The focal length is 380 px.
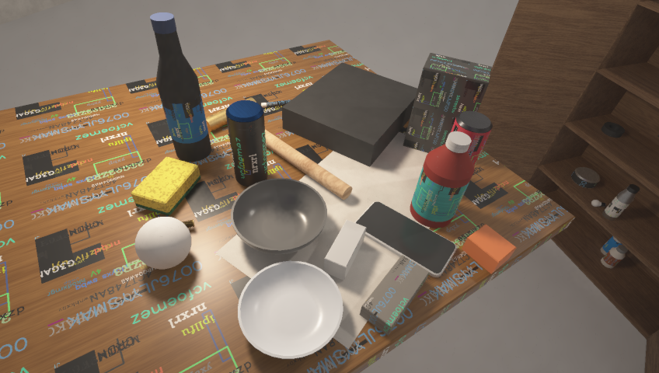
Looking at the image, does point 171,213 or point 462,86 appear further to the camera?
point 462,86

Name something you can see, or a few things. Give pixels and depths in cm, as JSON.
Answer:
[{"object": "bowl", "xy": [290, 309], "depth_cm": 46.1}, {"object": "bottle", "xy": [179, 93], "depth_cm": 55.2}, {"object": "hammer", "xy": [291, 158], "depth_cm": 63.7}]

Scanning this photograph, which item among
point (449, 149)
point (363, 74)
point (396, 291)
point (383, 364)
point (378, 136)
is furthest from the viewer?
point (383, 364)

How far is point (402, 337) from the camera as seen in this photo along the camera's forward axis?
0.45 meters

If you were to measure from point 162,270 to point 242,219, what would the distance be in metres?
0.12

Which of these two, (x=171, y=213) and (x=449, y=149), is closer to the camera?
(x=449, y=149)

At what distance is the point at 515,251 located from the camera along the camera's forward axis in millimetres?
554

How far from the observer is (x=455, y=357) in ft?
3.62

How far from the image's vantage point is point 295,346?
0.43 metres

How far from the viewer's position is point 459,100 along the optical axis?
2.018 feet

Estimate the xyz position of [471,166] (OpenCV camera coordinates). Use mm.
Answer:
(193, -27, 513)

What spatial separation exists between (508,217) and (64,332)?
0.62 meters

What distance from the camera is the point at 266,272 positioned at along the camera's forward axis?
1.563ft

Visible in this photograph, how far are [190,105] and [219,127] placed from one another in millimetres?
138

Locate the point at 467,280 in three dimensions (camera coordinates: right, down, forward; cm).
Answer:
(18.8, 12.9, 51.3)

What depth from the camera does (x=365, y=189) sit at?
0.62 m

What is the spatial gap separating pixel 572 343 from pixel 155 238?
1260 mm

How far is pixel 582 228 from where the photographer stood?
1.49m
